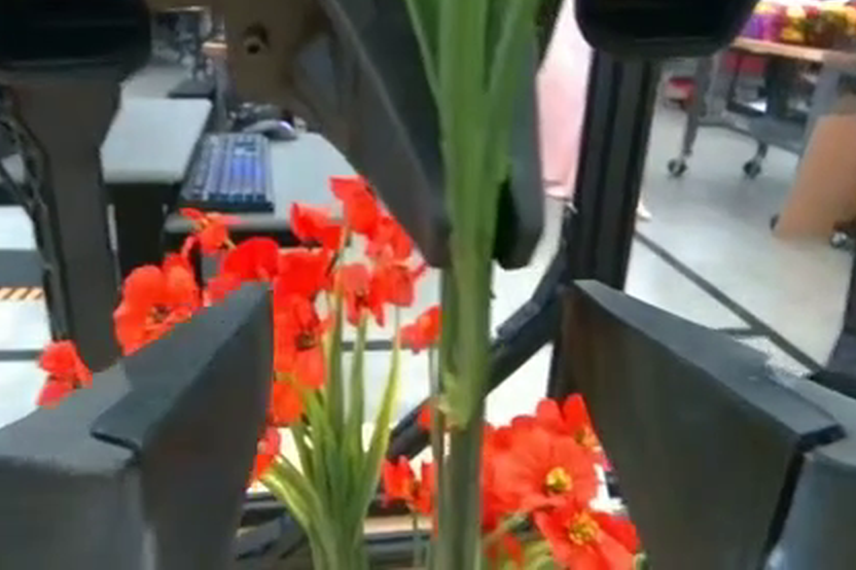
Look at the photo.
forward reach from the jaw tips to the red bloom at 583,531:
62 millimetres
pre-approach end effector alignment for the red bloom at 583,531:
58 millimetres right; 109 millimetres down
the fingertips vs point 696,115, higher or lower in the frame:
lower
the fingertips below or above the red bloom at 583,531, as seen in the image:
above
